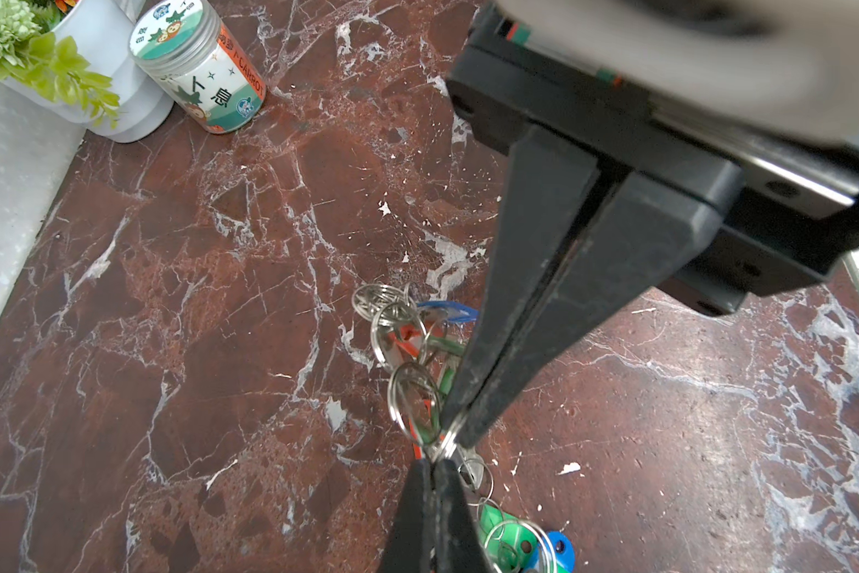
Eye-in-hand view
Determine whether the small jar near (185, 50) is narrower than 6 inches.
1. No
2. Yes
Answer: 2
